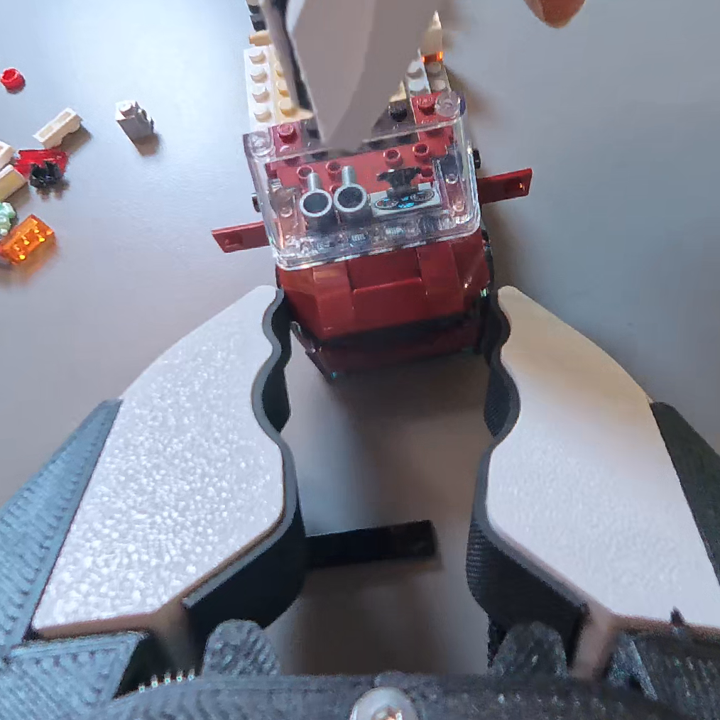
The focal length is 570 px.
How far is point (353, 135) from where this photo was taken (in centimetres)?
9.8

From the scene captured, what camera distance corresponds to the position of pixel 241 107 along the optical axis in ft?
0.66

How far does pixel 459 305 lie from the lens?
5.03 inches

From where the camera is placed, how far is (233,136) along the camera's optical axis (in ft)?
0.65

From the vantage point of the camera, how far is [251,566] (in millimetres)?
70

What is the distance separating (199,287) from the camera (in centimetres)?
17.9

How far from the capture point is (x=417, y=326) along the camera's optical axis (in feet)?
0.44

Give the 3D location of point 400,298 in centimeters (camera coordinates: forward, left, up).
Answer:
(12.8, -0.9, 1.4)

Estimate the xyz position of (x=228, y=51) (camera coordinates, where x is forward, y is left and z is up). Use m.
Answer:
(0.212, 0.049, 0.117)

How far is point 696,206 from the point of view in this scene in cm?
16.4

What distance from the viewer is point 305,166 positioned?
130mm
